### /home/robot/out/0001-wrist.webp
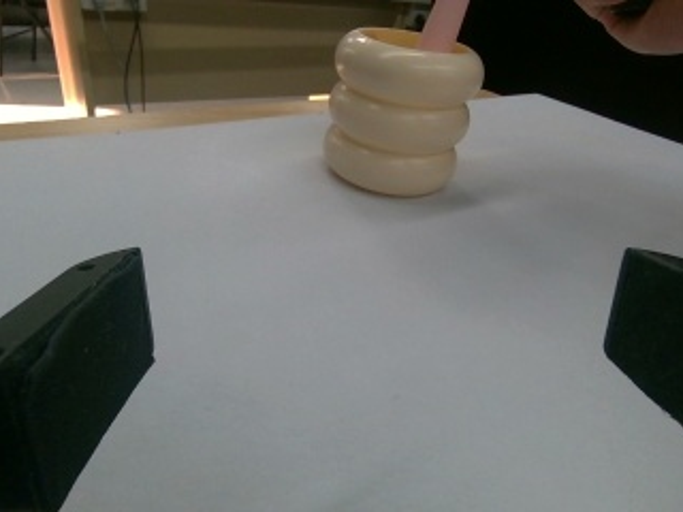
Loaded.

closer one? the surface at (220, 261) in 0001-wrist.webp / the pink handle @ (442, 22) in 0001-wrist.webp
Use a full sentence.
Looking at the surface at (220, 261) in 0001-wrist.webp and the pink handle @ (442, 22) in 0001-wrist.webp, the camera sits closer to the surface at (220, 261) in 0001-wrist.webp.
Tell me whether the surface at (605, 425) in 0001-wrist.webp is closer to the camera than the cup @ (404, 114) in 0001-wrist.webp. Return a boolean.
true
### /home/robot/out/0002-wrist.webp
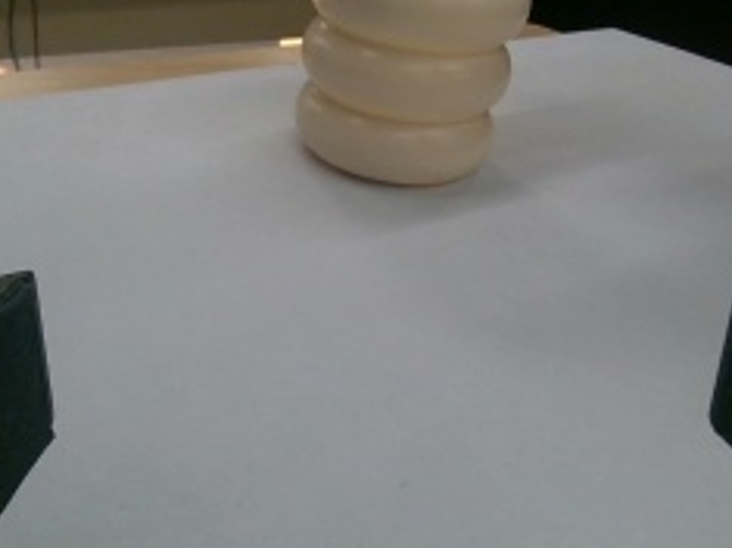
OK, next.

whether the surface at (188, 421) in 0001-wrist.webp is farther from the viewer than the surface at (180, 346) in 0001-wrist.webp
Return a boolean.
false
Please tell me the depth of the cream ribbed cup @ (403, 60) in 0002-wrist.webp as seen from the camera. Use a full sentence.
The estimated depth of the cream ribbed cup @ (403, 60) in 0002-wrist.webp from the camera is 29.9 centimeters.
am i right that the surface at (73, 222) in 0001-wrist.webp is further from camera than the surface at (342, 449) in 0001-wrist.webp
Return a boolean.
true
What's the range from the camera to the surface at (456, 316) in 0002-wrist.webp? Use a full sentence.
The picture puts the surface at (456, 316) in 0002-wrist.webp at a depth of 25.2 centimeters.
